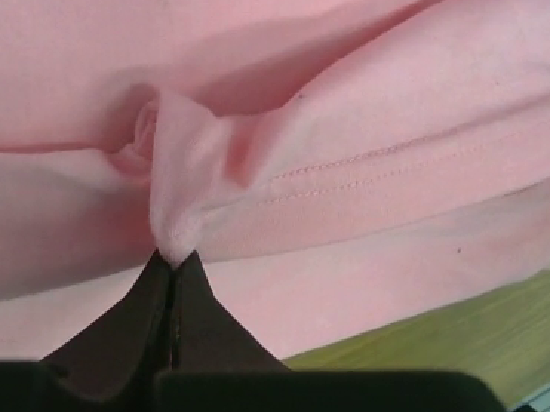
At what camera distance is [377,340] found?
283 mm

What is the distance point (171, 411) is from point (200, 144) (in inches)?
4.62

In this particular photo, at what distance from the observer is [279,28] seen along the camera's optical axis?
0.159m

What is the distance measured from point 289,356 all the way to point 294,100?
0.125 meters

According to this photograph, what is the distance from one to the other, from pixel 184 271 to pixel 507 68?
0.133 metres

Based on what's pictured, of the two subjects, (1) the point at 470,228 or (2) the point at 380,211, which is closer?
(2) the point at 380,211

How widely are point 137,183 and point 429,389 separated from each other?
0.124 metres

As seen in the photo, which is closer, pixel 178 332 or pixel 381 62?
pixel 178 332

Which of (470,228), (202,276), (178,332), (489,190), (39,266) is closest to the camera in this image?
(178,332)

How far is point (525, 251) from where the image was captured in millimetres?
288

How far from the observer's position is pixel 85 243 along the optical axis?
15.2 cm

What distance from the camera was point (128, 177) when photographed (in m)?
0.147

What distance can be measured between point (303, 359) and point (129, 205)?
0.131 m

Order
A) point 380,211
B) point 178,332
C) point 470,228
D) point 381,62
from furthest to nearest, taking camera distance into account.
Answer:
point 470,228
point 380,211
point 381,62
point 178,332

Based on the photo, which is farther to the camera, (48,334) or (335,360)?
(335,360)

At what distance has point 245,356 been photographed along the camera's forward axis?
8.1 centimetres

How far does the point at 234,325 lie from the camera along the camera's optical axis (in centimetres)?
9.5

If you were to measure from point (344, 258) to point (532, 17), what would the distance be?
102mm

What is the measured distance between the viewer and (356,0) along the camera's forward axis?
169 millimetres

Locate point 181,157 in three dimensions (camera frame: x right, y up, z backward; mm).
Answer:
(-23, 12, -142)

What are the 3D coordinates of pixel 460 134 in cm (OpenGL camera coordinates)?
(6.1, 2.4, -20.2)

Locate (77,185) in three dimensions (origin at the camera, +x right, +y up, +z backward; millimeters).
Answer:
(-50, 5, -142)

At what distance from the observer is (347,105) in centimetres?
16.8
